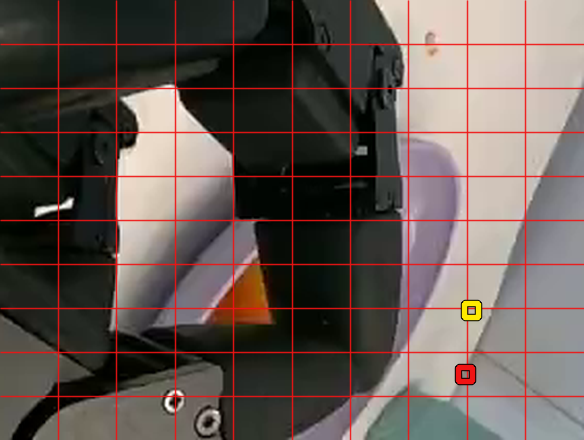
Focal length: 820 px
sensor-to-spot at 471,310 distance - 22.1in
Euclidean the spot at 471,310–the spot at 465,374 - 3.1in
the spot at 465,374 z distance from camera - 24.3in
